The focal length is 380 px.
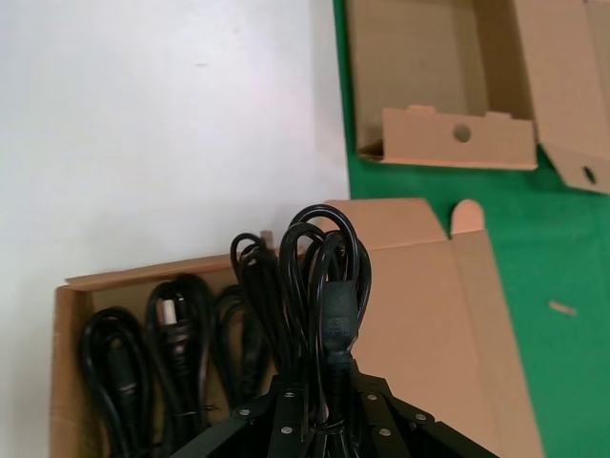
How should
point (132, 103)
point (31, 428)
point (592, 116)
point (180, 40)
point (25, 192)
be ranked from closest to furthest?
point (31, 428) < point (25, 192) < point (132, 103) < point (180, 40) < point (592, 116)

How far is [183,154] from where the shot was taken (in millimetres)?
348

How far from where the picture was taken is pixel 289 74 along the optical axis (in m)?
0.387

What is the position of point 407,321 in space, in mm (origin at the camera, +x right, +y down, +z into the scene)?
(94, 83, 348)

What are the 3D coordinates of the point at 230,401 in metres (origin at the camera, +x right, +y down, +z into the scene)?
(-0.063, 0.139, 0.304)

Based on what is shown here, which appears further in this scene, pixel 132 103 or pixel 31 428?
pixel 132 103

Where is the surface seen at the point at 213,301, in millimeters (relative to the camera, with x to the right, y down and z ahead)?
(-80, 59, 316)

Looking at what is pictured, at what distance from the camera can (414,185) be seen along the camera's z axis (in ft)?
1.325

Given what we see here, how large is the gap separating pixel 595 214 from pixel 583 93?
0.493 ft

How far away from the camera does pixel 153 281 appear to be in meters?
0.305

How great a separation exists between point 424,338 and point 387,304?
55 millimetres

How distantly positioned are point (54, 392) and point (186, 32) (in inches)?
13.13

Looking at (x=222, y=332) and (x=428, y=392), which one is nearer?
(x=222, y=332)

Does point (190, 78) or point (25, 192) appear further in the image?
point (190, 78)

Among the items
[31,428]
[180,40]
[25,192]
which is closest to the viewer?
[31,428]

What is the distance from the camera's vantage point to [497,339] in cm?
39.1

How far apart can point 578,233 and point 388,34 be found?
32.4 cm

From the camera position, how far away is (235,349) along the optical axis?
0.324 meters

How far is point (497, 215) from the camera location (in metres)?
0.422

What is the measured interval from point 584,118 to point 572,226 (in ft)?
0.432

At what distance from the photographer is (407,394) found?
338mm

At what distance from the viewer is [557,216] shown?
43.9 cm

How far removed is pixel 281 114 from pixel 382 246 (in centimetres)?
16.5
